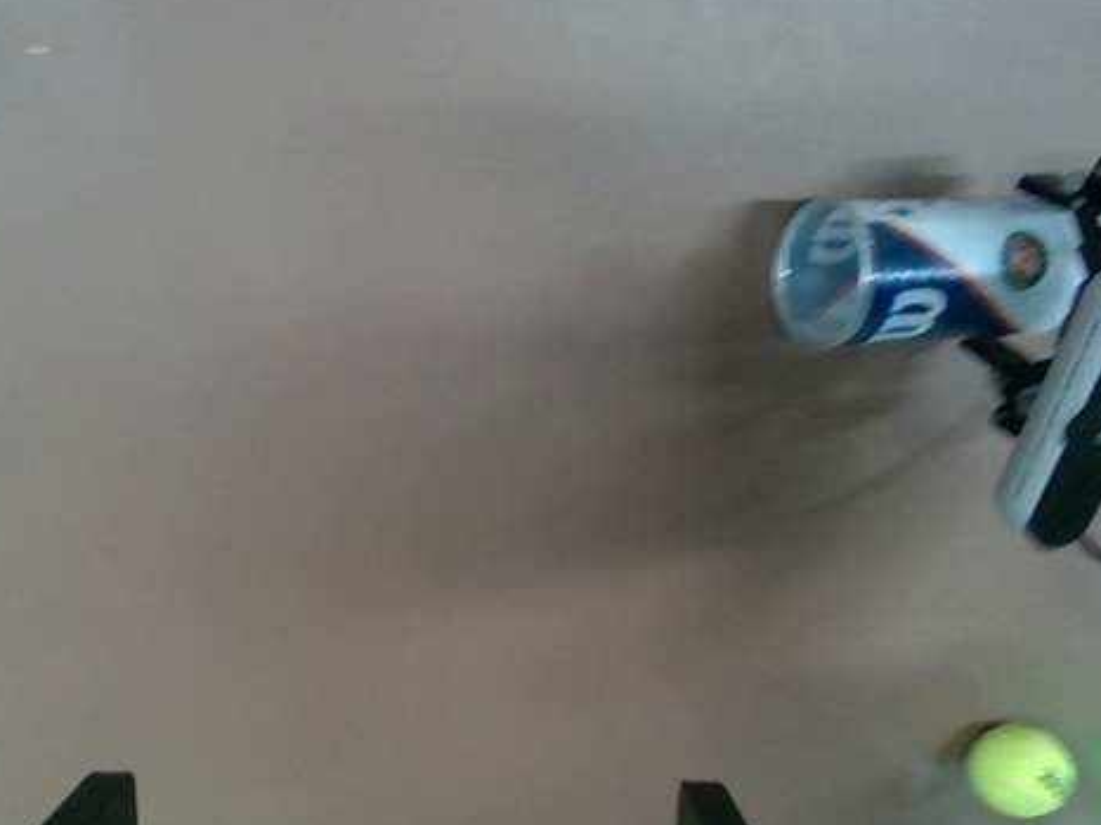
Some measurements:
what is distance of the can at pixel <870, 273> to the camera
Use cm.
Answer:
42.4 centimeters
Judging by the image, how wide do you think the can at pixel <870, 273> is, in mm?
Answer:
65 millimeters
